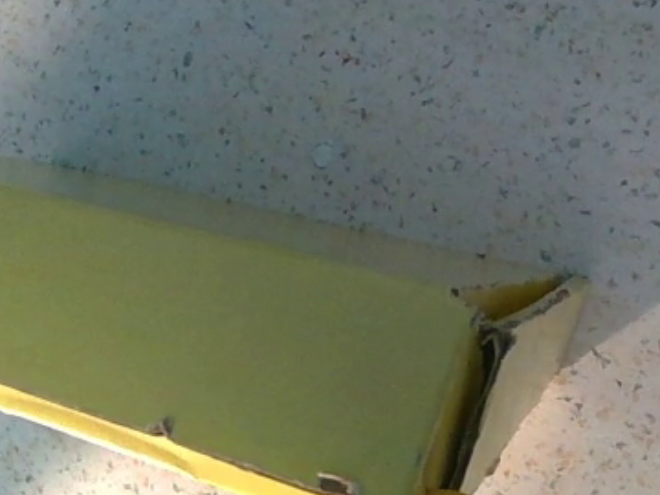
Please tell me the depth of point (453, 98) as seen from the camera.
around 22.5 centimeters
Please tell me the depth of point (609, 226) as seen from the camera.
around 20.6 centimeters
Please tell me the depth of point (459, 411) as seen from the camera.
around 9.4 centimeters
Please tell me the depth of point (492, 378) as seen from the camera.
around 10.3 centimeters
